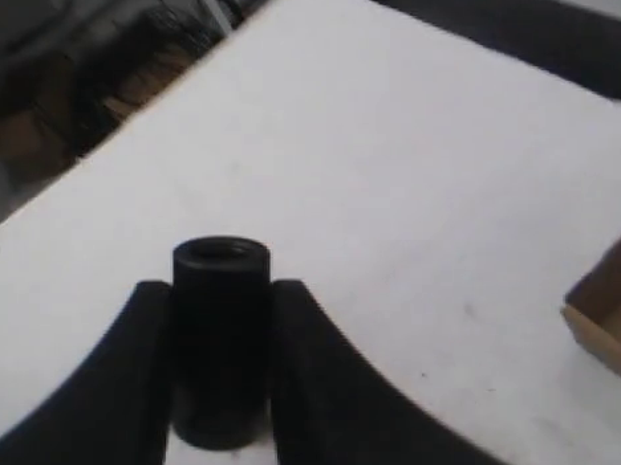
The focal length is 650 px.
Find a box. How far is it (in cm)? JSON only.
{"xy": [24, 126], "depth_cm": 204.1}
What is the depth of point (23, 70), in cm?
228.0
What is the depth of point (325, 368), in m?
0.09
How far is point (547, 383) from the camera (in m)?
0.38
